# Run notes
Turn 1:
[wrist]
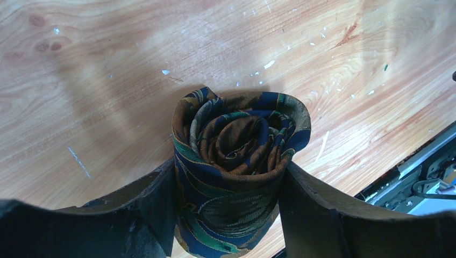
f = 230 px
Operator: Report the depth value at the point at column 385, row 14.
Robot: 0.189m
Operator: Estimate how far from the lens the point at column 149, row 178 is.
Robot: 0.100m
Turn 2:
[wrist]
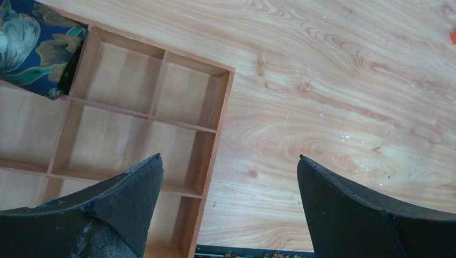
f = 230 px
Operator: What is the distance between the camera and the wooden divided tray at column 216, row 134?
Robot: 0.297m
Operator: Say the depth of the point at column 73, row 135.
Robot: 0.282m
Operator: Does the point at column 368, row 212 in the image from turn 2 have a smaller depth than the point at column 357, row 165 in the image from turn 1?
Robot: yes
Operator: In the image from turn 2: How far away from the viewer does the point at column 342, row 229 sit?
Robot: 0.089m
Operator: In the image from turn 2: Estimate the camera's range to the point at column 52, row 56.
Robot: 0.205m
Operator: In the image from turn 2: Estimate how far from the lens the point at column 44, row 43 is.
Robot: 0.203m
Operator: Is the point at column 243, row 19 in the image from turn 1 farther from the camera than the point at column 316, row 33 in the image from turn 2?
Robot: no
